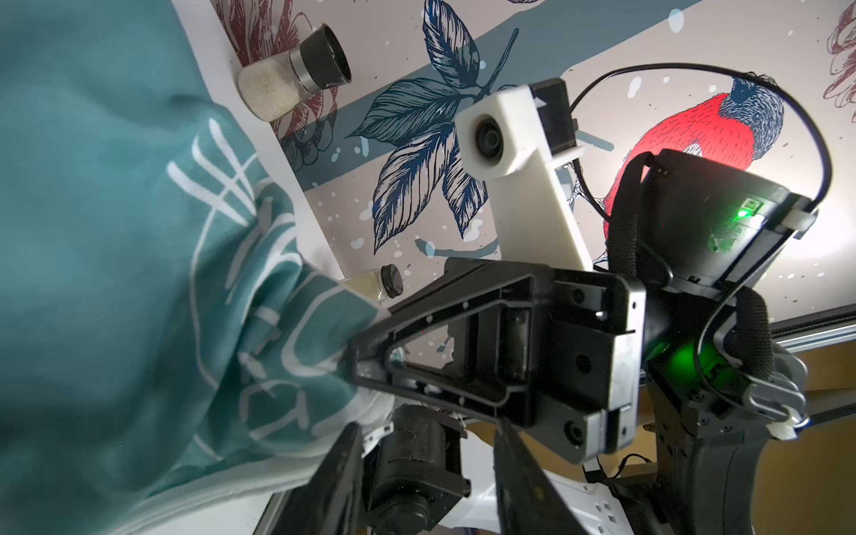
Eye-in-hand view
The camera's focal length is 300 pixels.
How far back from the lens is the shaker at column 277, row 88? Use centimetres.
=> 37.7 centimetres, roughly.
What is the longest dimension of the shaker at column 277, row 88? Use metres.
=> 0.138 metres.
